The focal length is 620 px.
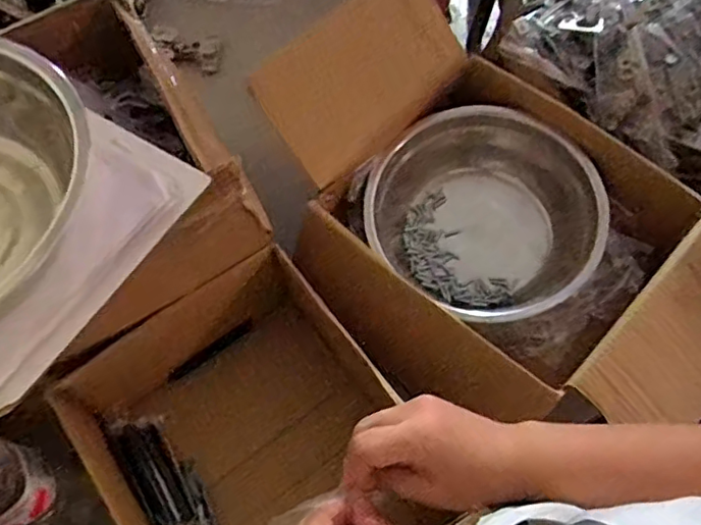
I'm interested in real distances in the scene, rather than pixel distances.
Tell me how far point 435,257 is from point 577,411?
0.254 m

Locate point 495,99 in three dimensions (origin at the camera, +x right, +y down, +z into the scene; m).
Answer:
(0.166, -0.184, 0.714)

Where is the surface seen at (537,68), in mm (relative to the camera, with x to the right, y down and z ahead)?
(237, -243, 794)

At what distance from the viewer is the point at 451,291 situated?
2.279 feet

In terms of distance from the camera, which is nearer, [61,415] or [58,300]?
[58,300]

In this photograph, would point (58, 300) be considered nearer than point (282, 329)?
Yes

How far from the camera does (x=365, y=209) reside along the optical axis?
0.672 m

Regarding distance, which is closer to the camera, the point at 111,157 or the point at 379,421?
the point at 379,421

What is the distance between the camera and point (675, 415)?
1.779 feet

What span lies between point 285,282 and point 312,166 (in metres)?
0.184

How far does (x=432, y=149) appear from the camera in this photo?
735 mm

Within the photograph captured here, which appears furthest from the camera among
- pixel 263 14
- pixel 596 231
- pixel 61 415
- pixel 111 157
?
pixel 263 14

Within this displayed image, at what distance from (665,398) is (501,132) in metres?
0.340

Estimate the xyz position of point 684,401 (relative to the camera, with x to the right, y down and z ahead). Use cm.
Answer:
(30.6, 12.7, 55.0)

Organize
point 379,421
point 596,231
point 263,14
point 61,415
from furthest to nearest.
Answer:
point 263,14, point 596,231, point 61,415, point 379,421

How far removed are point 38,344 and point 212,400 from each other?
280 millimetres

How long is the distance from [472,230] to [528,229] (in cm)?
6.4

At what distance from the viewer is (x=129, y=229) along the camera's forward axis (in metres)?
0.450

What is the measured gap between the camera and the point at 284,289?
0.661 m

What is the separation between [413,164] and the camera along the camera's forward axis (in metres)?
0.734

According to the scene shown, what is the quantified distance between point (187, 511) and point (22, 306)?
26.5cm

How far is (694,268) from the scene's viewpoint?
1.900ft

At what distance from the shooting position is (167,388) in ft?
2.186
